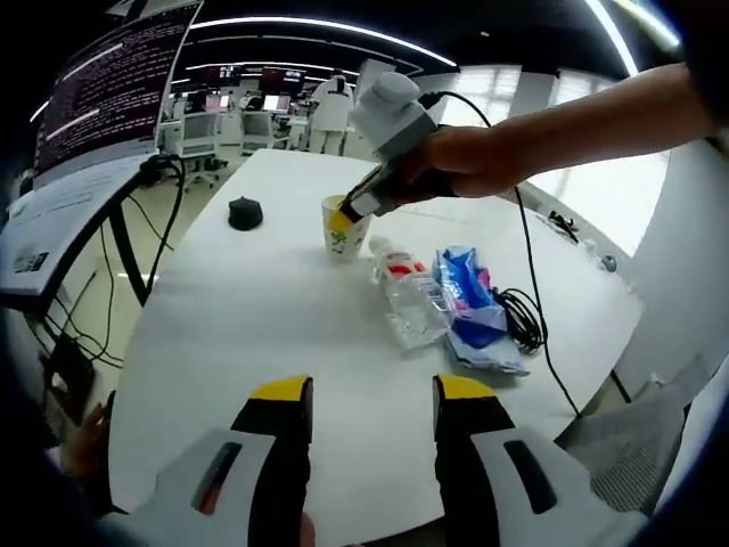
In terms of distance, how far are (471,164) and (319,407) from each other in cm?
23.9

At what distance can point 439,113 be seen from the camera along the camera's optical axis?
167.74 inches

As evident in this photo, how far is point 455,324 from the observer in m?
0.284

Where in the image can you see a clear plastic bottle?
(410,294)

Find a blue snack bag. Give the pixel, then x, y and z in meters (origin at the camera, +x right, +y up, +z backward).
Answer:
[473,308], at (0.130, -0.047, -0.291)

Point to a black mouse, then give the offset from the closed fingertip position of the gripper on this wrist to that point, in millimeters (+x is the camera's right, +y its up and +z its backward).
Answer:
(245, 211), offset (-209, 151, -229)

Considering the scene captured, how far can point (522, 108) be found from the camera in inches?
92.30

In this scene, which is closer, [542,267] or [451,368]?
[451,368]

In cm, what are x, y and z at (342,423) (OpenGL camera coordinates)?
(-2.5, -12.7, -17.2)

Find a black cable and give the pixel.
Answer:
(526, 312)

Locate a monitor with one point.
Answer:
[97, 84]

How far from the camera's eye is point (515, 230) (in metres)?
0.811

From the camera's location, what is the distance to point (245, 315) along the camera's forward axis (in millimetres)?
233

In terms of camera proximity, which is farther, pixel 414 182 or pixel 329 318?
pixel 329 318

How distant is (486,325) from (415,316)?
0.095 m

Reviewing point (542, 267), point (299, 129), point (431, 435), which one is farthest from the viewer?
point (299, 129)

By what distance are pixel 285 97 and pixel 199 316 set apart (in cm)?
358.9

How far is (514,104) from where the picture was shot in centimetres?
245.7

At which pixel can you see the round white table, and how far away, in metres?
[228,342], 0.200 metres

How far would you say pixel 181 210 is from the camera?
1.690 m

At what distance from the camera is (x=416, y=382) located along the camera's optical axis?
222mm

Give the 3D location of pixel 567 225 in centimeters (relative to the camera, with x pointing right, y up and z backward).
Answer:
(149.3, 35.7, -136.6)

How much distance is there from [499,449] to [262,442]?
7.0 centimetres
